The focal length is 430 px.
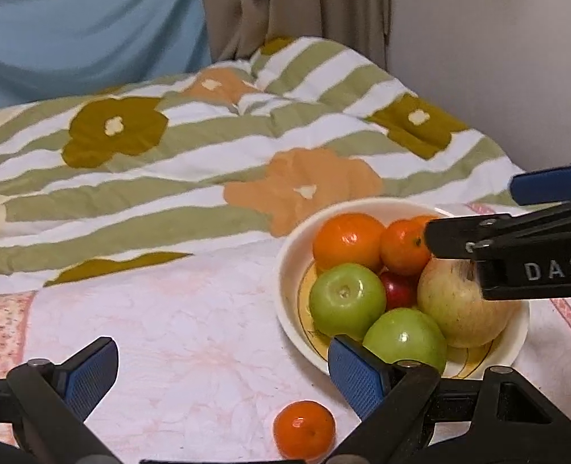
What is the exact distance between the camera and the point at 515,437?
66 millimetres

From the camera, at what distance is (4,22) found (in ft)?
3.47

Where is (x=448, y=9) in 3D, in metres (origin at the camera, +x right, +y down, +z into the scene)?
(0.497, -0.646, 1.059)

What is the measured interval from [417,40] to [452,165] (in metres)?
0.69

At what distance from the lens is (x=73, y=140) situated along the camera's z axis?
0.88 metres

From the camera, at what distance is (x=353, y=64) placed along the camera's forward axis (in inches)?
41.94

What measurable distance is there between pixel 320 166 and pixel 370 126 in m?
0.18

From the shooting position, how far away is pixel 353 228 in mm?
321

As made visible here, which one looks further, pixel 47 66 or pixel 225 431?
pixel 47 66

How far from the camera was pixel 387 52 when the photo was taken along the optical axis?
1426 mm

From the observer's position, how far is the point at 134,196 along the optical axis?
74.1 cm

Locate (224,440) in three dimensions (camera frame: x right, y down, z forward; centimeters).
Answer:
(-3.5, 13.2, 24.4)

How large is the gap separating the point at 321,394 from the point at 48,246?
59.6 cm

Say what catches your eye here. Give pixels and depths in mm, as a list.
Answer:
- cream bowl (290,285): 322 mm
- lone mandarin (304,430): 223 mm
- pale pink cloth (196,325): 316 mm

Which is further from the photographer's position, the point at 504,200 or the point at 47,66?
the point at 47,66

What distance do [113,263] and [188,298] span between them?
1.138ft

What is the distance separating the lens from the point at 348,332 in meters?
0.27

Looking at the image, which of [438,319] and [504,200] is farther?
[504,200]
